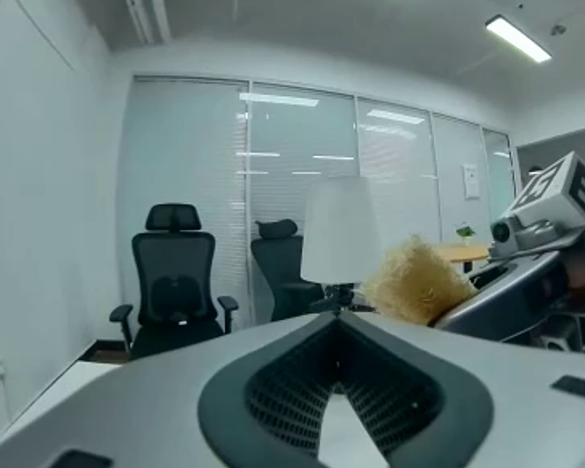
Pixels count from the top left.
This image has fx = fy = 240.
I want to know how far point (161, 169) is from the camera. Round it. Reply in plain English. In camera coordinates, point (161, 169) has a depth of 1.9m.
Can you tell how far point (272, 216) is from the camera? Round it. Reply in plain English. Along the camera's viewing axis, point (272, 216) is 2.2m out.
How far does point (322, 55) lie from the point of view of this shot? Round it. Reply in plain English. The depth of point (322, 55) is 2.2m.
depth from camera for point (290, 280)
Round it. Reply in plain English. By my estimate, point (290, 280) is 1.7m from the camera.
Find the real distance, not the image one, between point (322, 55) and point (272, 216). Round it. Reply in plain English. Straight-line distance, point (322, 55) to point (272, 216): 1.8m.
Guess how far point (208, 26) is from the lens. Round it. Reply in plain English. Point (208, 26) lies at roughly 1.9m from the camera.
